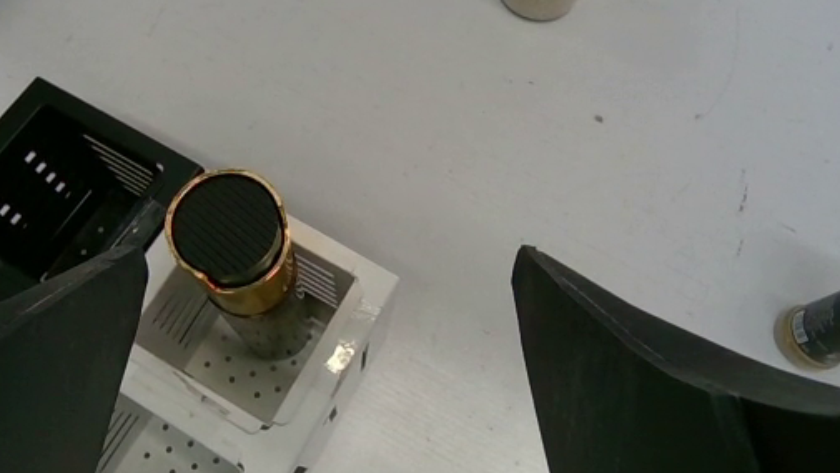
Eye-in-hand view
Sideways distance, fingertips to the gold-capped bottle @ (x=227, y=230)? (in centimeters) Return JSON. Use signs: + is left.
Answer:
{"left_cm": 4.0}
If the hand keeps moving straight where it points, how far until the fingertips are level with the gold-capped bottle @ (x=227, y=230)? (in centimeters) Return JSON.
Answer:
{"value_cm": 5.6}
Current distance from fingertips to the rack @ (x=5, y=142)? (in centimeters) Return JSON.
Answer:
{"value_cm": 24.6}
